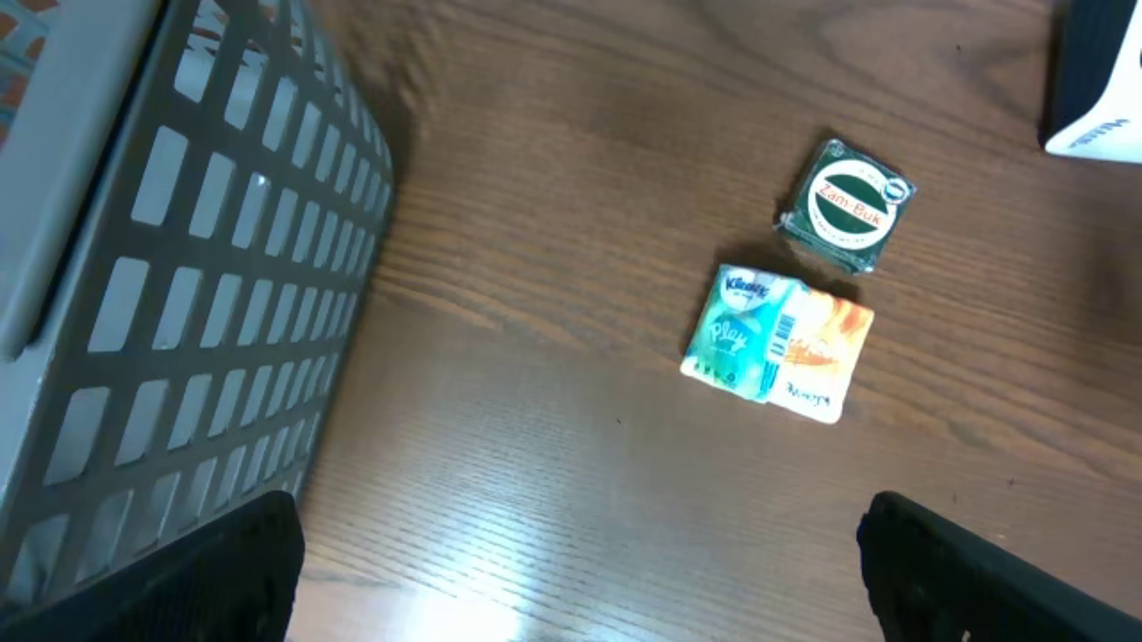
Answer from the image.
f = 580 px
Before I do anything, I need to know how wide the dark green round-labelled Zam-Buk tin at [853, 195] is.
Close to 6.3 centimeters.
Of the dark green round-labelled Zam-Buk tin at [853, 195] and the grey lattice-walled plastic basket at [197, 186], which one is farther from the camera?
It would be the dark green round-labelled Zam-Buk tin.
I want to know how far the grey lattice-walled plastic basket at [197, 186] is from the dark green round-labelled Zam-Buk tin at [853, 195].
About 34.5 centimeters apart.
